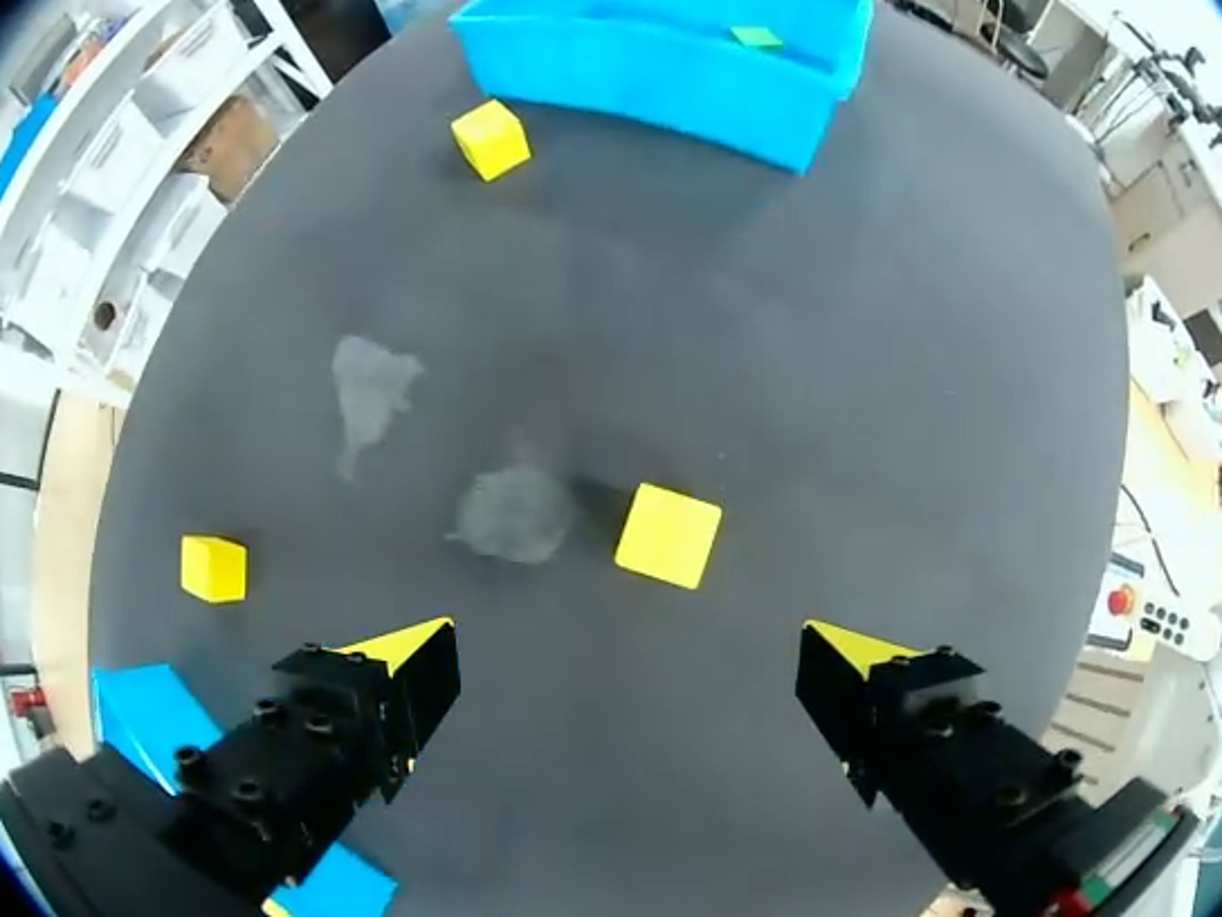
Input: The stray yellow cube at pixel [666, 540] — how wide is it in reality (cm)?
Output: Close to 3.0 centimetres.
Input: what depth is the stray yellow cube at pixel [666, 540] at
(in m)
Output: 0.159 metres from the camera.
